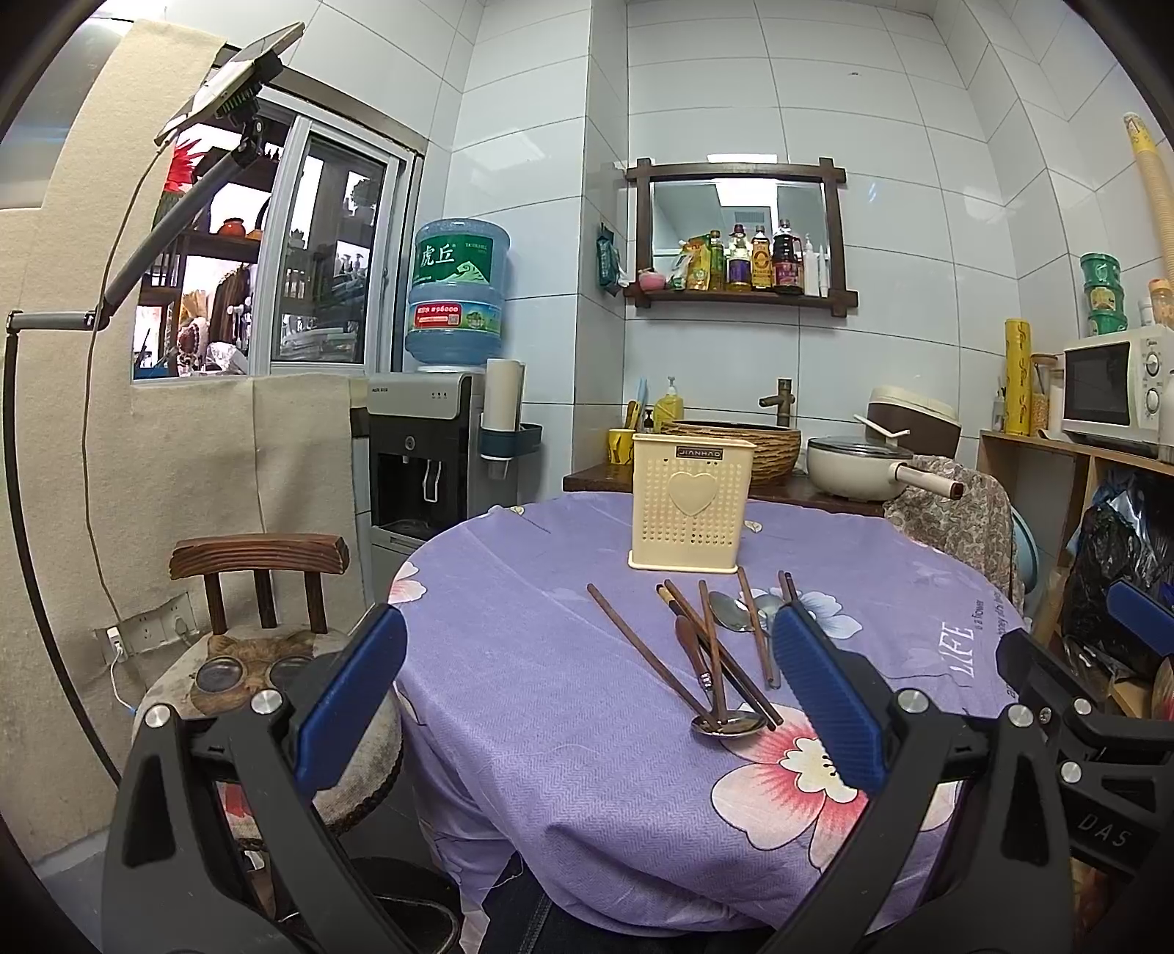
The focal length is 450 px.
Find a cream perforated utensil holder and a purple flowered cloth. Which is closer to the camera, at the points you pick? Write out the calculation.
Cream perforated utensil holder: pixel (690, 485), depth: about 50.4 cm
Purple flowered cloth: pixel (548, 743), depth: about 23.3 cm
Compare the depths: 23.3 < 50.4
Closer to the camera: purple flowered cloth
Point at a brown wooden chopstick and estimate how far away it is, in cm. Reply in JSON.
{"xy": [650, 657], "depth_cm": 33.0}
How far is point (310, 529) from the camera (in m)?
0.971
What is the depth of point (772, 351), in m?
1.344
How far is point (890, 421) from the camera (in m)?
1.041
